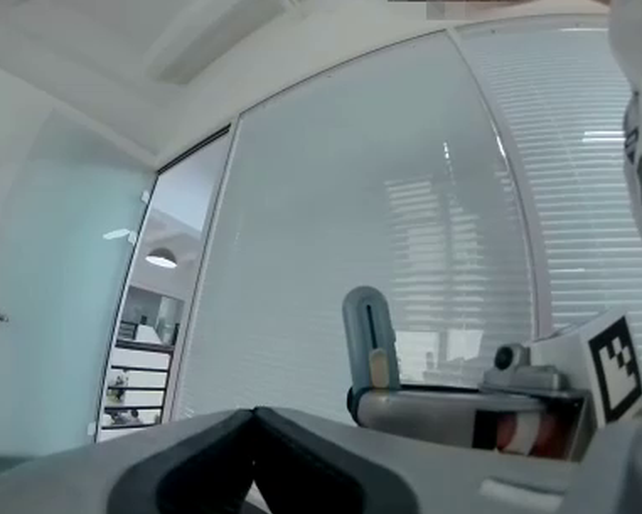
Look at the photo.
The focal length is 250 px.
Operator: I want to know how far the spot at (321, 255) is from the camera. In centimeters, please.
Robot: Around 79.3 centimeters.
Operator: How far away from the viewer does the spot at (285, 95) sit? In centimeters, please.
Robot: It's 120.5 centimeters away.
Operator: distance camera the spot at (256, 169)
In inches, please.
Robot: It's 42.9 inches away.
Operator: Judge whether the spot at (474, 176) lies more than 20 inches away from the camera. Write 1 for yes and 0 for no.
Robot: 1
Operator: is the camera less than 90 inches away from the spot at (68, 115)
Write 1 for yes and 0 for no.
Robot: 1
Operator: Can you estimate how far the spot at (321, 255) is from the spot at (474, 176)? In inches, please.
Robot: It's about 19.2 inches.
